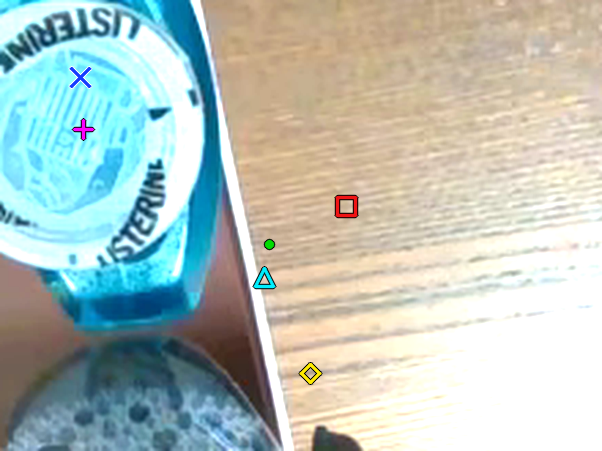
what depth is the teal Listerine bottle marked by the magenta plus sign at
Roughly 9.8 cm

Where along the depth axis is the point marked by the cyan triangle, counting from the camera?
Roughly 28.5 cm

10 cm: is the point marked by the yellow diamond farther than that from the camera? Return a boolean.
True

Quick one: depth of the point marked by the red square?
Roughly 28.4 cm

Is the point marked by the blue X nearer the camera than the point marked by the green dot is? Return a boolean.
True

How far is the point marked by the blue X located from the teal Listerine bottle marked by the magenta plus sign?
Roughly 0.6 cm

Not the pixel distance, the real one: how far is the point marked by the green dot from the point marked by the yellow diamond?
Roughly 4.4 cm

